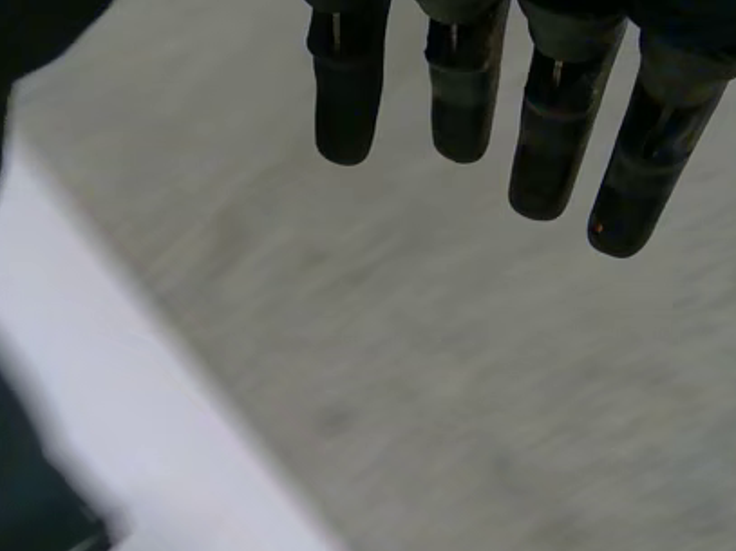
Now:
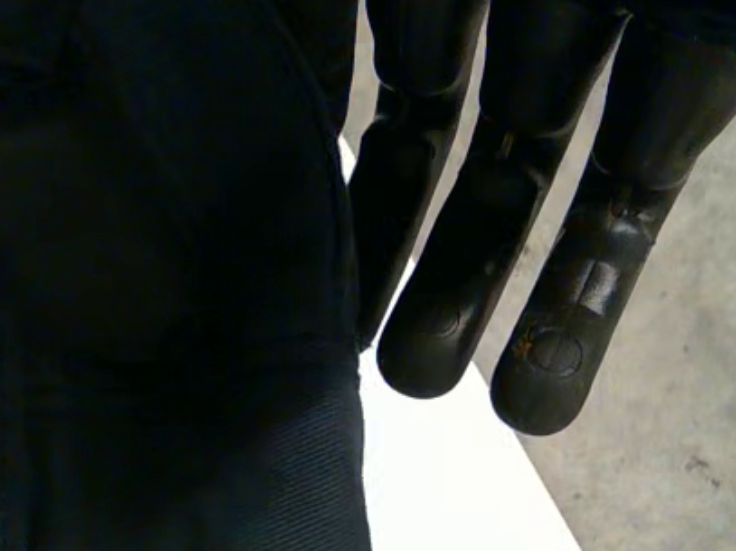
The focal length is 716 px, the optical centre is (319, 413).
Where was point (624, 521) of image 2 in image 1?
out of view
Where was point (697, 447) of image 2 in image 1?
out of view
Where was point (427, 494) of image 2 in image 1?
out of view
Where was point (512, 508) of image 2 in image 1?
out of view
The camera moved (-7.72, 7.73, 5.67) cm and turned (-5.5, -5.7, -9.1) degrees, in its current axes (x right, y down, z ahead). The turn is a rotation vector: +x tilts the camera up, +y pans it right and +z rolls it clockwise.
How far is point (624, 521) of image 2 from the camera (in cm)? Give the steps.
Same point in image 1: out of view, so can't triangulate
Estimated depth ≈ 54.9 cm
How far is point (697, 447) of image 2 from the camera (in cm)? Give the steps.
Same point in image 1: out of view, so can't triangulate
Estimated depth ≈ 51.7 cm
